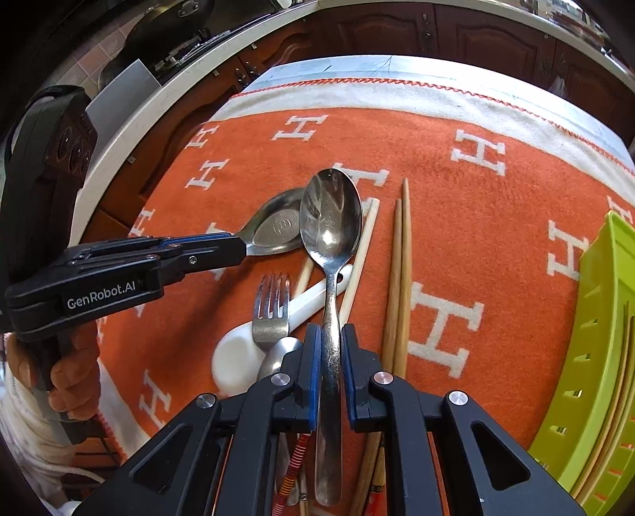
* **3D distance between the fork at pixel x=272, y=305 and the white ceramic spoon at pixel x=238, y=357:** 4 centimeters
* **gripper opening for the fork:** 2 centimeters
